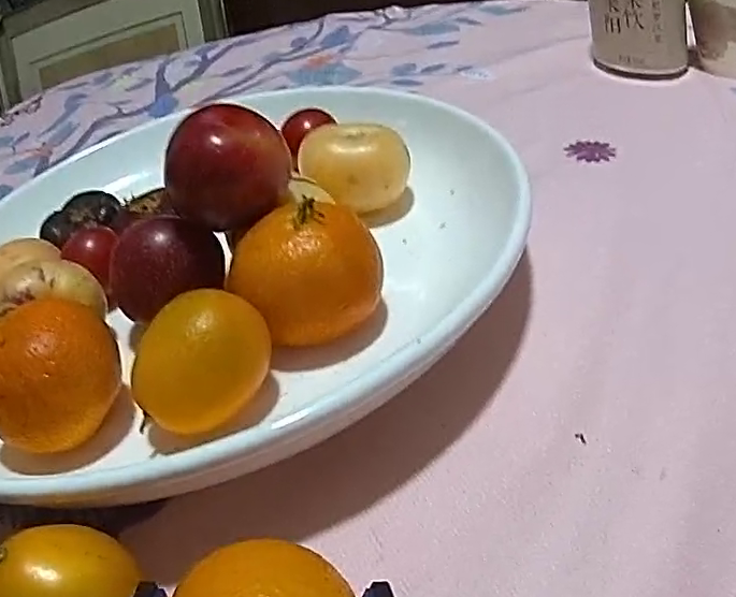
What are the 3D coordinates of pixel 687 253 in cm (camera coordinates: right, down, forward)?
(11.8, -2.1, 22.6)

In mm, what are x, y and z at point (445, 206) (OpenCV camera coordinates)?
(30, -36, 256)

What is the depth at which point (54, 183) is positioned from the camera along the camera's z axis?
316 mm

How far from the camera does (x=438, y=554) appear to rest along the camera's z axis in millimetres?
146

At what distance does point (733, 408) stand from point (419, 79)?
31.5 centimetres

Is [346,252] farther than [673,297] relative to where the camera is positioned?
No

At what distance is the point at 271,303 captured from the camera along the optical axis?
0.606 ft

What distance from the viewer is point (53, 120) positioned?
550mm

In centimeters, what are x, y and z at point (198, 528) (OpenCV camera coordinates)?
(-4.4, 6.0, 16.2)

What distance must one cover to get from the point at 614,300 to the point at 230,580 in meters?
0.160

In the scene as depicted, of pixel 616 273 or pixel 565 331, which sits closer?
pixel 565 331

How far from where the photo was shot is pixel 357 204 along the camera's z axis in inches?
9.95

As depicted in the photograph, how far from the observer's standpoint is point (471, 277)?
0.637 ft

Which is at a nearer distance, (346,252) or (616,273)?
(346,252)

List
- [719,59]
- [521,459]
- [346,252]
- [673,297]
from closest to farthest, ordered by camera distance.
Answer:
1. [521,459]
2. [346,252]
3. [673,297]
4. [719,59]

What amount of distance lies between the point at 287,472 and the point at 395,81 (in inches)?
12.49

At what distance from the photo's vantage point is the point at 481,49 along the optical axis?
0.454 metres

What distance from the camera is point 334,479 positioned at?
0.560 ft

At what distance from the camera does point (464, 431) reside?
177 mm

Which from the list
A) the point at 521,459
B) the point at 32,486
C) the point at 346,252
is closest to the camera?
the point at 32,486

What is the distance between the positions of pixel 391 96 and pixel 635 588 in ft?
0.780

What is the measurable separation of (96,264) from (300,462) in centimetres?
11.5

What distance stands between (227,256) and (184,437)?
0.065 metres
